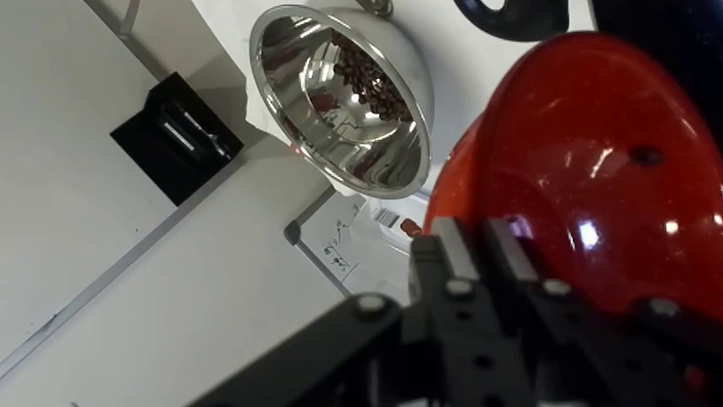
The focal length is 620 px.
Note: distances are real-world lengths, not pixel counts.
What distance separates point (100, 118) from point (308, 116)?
2.741 ft

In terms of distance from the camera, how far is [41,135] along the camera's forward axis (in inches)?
48.17

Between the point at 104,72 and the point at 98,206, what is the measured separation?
288mm

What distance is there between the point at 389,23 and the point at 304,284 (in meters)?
0.940

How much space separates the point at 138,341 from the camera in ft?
4.026

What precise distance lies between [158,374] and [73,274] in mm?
255

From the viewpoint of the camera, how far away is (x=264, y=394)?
0.098 metres

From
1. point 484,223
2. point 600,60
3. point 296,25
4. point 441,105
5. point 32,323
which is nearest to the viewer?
point 484,223

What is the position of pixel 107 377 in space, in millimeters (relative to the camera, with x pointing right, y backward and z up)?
(-487, -1197, -334)

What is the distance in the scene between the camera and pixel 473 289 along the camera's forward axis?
12.8 centimetres

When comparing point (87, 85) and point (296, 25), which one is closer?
point (296, 25)

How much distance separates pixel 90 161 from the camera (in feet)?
4.101

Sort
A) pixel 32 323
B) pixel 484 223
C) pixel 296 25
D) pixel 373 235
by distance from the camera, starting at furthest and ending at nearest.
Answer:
pixel 32 323 → pixel 373 235 → pixel 296 25 → pixel 484 223

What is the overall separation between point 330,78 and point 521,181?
40.1 centimetres

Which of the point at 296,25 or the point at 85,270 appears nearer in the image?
the point at 296,25

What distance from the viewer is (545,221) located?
0.711 ft

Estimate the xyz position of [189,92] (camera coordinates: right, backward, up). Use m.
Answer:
(-0.356, -1.281, 0.231)

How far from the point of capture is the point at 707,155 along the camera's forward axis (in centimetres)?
21.8

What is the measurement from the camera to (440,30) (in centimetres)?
50.7

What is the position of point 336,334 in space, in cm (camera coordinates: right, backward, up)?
(-0.4, -11.4, -2.4)

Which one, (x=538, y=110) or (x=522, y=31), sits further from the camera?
(x=522, y=31)

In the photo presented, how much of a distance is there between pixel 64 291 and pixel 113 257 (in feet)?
0.353

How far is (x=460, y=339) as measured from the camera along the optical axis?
106 mm
